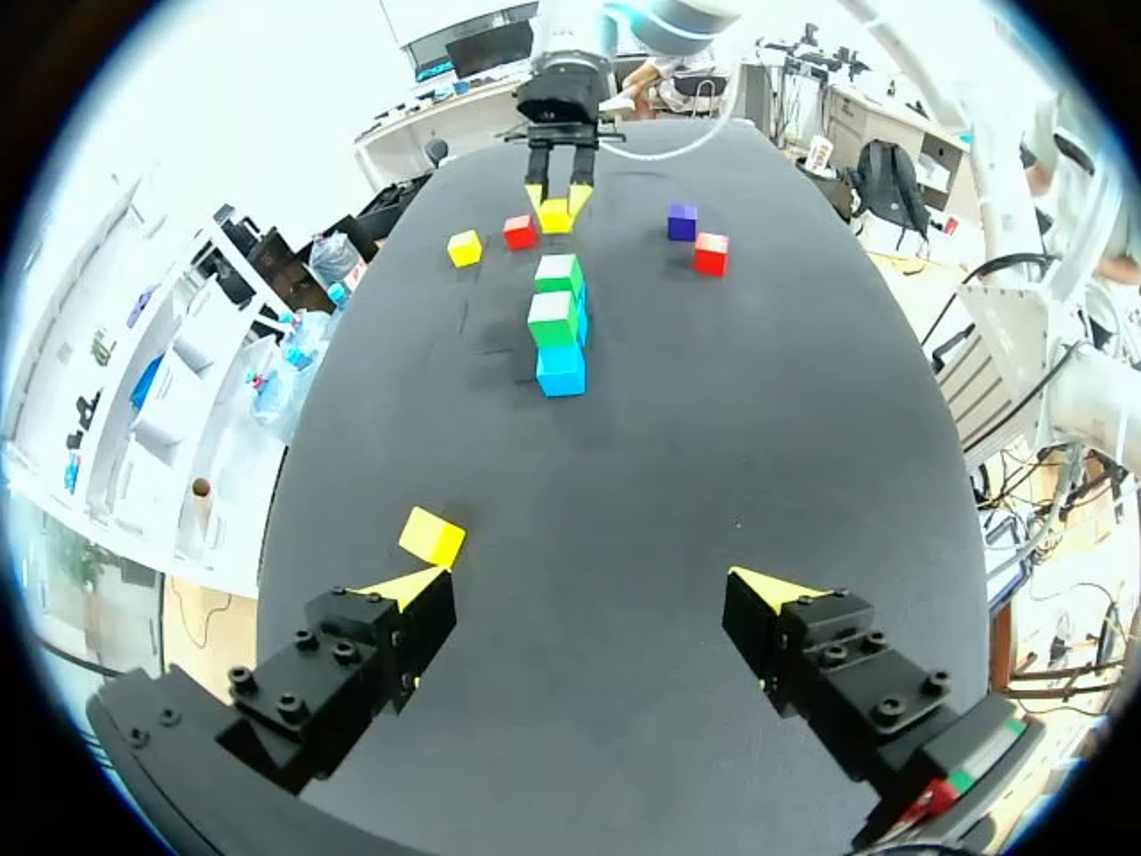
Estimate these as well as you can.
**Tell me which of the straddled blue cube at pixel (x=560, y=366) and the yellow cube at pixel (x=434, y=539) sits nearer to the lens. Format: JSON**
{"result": "yellow cube"}

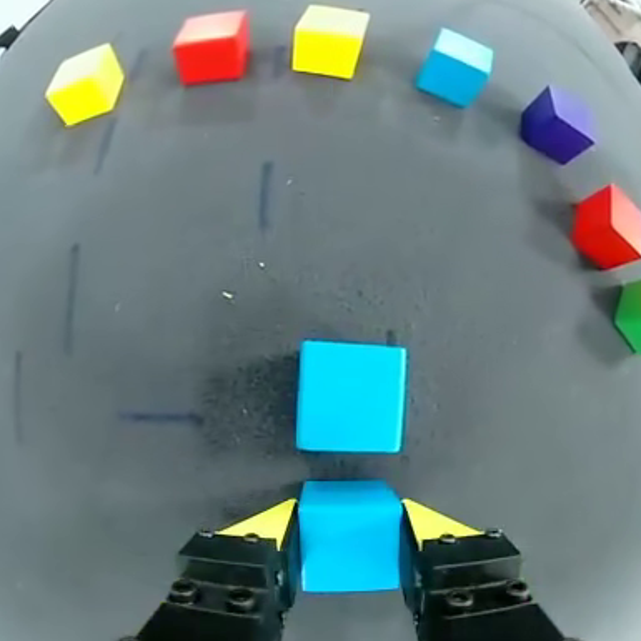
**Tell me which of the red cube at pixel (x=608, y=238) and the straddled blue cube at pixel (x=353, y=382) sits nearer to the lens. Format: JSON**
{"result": "straddled blue cube"}

